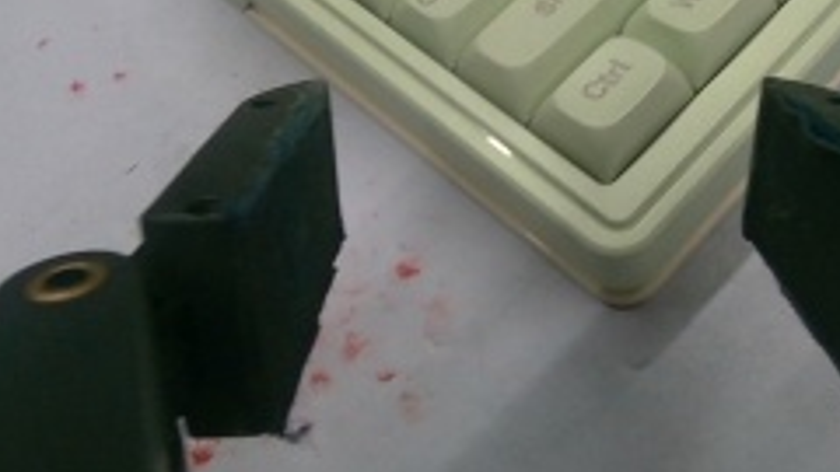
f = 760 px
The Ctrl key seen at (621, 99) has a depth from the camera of 12.2 centimetres.
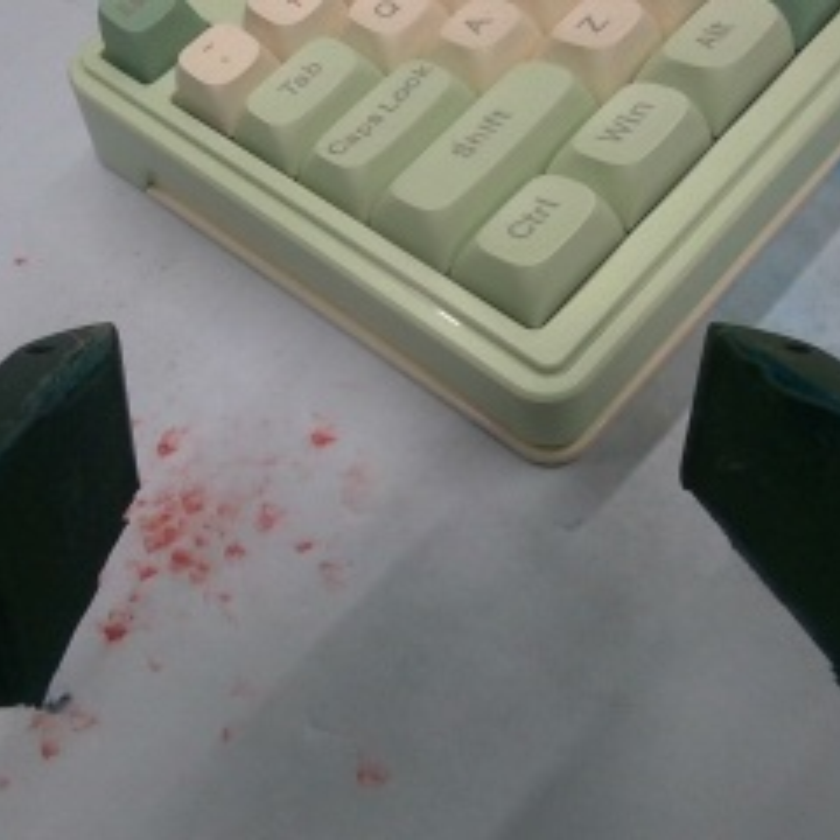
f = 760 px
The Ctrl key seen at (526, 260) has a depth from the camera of 11.3 centimetres.
